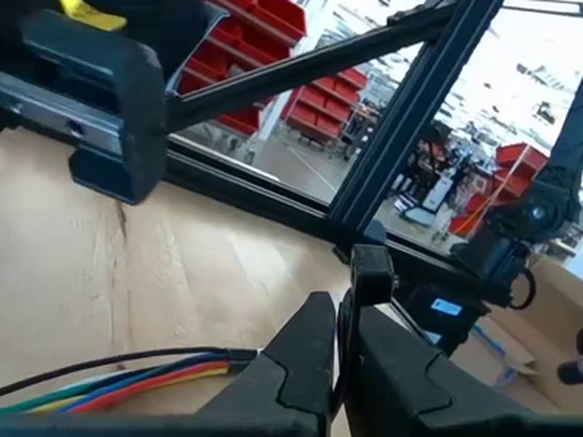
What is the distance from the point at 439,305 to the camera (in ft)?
1.802

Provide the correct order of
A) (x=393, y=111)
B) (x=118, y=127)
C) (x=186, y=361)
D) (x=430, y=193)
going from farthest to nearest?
(x=430, y=193) → (x=393, y=111) → (x=186, y=361) → (x=118, y=127)

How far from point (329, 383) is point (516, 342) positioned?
317.3cm

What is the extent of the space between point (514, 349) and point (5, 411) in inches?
117.71

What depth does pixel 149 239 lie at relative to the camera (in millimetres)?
281

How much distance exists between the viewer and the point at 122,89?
0.122m

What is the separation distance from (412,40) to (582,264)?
3671 millimetres

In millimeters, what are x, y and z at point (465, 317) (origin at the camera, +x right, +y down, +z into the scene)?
(210, 119, 573)

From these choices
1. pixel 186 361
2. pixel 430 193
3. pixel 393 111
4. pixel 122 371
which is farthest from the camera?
pixel 430 193

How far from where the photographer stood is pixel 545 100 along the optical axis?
4205 mm

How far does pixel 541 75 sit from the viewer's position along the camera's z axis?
13.762 ft

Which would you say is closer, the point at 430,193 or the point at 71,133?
the point at 71,133

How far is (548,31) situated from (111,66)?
4.858 metres

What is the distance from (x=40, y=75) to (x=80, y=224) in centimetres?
12.9

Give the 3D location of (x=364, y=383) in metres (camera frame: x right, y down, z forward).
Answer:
(0.012, 0.027, 0.077)

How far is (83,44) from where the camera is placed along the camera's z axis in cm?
11.9

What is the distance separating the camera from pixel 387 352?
73 millimetres

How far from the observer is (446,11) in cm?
41.1

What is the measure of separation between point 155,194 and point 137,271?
11.6cm

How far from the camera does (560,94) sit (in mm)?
4150

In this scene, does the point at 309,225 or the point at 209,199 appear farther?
the point at 309,225

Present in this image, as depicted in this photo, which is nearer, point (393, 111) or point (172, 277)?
point (172, 277)

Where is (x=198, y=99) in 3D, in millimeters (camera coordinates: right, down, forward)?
(-73, -93, 373)
